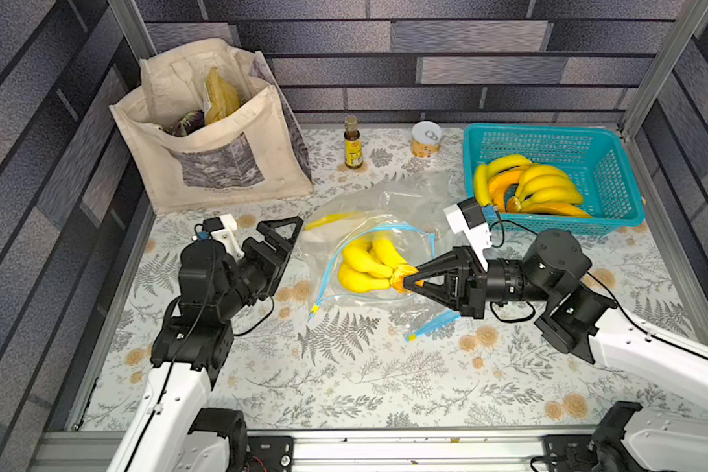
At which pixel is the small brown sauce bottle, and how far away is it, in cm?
(353, 137), 108.1 cm
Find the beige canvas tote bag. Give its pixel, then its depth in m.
(209, 124), 0.856 m
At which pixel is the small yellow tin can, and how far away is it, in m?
(425, 135), 1.137 m
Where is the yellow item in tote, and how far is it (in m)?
(225, 97), 0.969 m
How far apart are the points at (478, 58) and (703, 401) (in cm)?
81.5
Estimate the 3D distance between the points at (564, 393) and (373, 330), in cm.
35.3
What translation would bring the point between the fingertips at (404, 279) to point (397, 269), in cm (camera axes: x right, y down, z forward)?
-0.9, -1.5, -0.4
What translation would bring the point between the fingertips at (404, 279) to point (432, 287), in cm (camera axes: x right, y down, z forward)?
4.0, 1.4, 1.2
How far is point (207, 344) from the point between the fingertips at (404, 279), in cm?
26.1
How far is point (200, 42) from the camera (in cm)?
104.3
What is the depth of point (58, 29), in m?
0.806
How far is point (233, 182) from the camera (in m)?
0.996
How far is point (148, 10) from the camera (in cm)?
100.8
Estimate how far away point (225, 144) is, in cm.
87.2
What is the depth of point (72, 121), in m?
0.844
